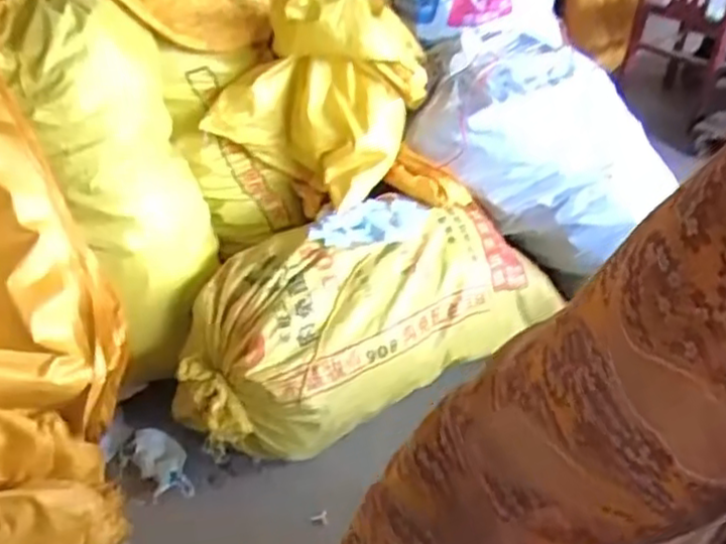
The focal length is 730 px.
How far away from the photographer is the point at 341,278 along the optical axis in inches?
52.51

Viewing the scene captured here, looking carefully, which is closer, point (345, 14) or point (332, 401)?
point (332, 401)

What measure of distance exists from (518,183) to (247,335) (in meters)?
0.725

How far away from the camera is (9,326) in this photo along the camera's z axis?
1317 millimetres

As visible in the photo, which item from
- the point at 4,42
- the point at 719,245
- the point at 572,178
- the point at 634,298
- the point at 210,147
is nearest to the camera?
the point at 719,245

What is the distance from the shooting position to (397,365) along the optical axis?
1.343 metres

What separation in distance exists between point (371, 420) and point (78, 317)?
55.5 centimetres

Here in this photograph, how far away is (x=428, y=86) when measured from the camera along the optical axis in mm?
1622

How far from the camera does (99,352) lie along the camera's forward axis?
118.1 centimetres

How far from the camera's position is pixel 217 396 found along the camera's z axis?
1.226 meters

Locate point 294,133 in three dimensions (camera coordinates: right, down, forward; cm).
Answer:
(-15.4, -31.4, 166.7)

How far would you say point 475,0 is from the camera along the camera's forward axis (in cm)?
180.3

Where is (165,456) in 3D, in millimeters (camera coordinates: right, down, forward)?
(-356, 335, 1338)

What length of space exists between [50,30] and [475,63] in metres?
0.860

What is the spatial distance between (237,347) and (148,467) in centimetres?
28.3

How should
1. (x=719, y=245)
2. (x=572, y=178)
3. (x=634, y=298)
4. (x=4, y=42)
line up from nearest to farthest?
(x=719, y=245) < (x=634, y=298) < (x=4, y=42) < (x=572, y=178)

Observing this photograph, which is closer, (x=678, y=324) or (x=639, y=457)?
(x=678, y=324)

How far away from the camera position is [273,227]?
167.0 centimetres

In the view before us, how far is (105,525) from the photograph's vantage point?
1.186 m

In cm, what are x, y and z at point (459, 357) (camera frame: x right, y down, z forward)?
(19.7, 17.4, 149.0)

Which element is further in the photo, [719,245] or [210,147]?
[210,147]

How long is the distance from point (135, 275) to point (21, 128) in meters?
0.311

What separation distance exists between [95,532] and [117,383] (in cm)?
23.2
